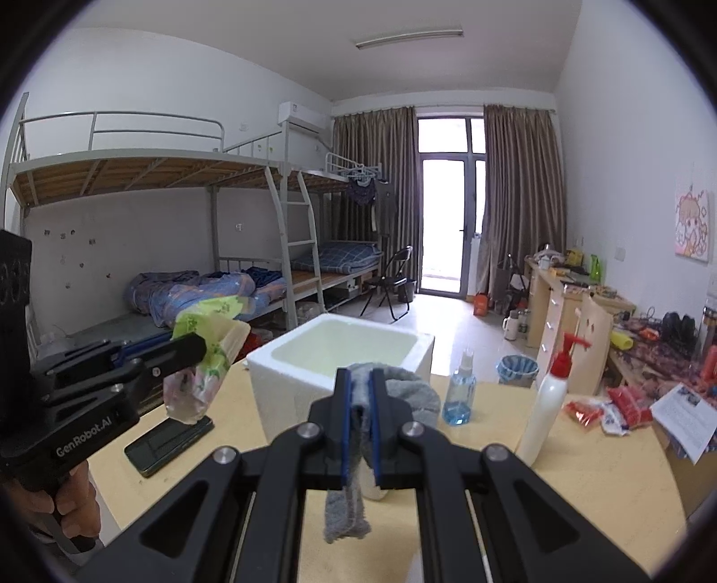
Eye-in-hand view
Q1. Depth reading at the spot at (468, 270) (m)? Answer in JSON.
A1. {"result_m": 3.52}

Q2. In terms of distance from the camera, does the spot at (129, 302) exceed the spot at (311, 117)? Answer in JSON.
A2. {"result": false}

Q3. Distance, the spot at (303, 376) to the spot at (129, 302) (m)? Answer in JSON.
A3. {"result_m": 2.17}

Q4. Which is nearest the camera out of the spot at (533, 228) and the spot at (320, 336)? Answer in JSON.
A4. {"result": "spot at (320, 336)"}

